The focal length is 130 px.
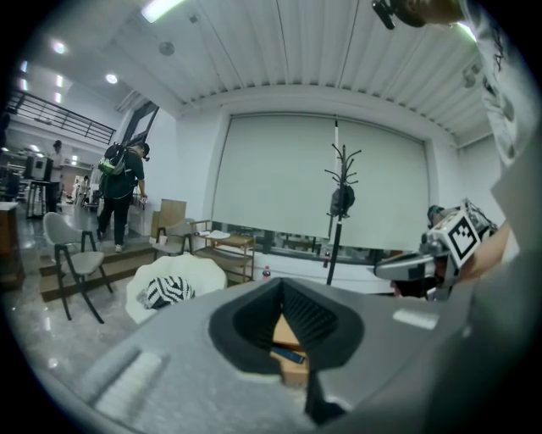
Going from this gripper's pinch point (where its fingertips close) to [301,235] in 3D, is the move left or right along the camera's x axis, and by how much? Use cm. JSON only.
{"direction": "right", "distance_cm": 30.2}

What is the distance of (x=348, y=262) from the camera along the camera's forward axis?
1.62 m

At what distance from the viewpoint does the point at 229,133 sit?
181.5 cm

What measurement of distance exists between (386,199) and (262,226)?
175.7 centimetres

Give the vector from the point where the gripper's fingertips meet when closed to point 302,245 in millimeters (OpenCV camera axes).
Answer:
(340, 425, 1630)

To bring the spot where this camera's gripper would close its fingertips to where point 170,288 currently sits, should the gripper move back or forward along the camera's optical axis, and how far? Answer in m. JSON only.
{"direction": "forward", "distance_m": 0.561}

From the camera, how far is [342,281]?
1315mm

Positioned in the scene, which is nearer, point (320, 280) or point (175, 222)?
point (320, 280)

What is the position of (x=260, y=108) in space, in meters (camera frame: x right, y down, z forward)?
(-0.277, -1.615, 1.683)

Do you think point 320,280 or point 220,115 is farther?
point 220,115

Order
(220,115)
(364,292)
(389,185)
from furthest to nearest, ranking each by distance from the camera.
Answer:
(220,115) → (389,185) → (364,292)

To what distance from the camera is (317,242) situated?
1.69 metres

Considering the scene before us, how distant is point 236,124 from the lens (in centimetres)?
180.2

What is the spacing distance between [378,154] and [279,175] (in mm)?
1472

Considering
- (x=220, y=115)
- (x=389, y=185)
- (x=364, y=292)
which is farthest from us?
(x=220, y=115)

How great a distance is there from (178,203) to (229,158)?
1.05 meters

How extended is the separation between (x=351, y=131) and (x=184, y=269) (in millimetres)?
2633

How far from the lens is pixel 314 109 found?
1561mm

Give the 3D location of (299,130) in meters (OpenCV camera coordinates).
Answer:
(0.308, -1.174, 1.649)

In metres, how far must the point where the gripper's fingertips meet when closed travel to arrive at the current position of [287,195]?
1.57

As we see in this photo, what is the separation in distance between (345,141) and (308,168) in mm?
700

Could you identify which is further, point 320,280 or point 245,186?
point 245,186

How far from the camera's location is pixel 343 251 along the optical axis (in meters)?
1.69

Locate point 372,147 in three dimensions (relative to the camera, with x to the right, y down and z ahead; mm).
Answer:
(1366, -934, 1487)

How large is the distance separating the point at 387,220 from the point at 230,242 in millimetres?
1979

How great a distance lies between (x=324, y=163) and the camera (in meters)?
1.59

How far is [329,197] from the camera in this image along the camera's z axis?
157.4 centimetres
